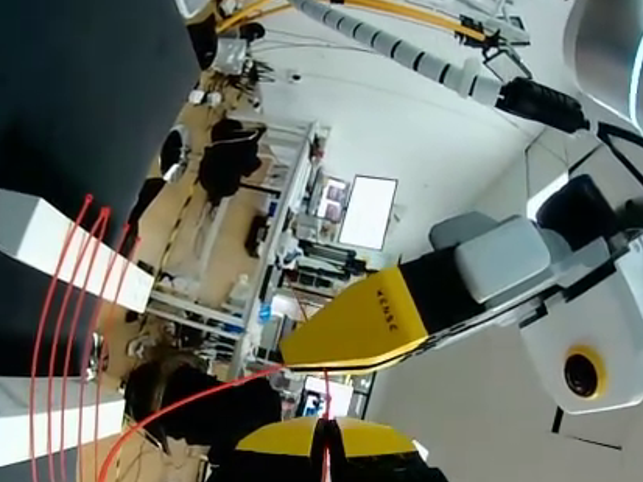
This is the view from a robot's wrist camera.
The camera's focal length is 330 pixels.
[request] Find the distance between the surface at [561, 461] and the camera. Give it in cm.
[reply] 112.3 centimeters
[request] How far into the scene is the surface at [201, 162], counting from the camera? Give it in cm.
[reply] 169.1 centimeters
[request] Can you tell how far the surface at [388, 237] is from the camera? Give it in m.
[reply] 5.736 meters
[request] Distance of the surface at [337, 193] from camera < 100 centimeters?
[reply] no
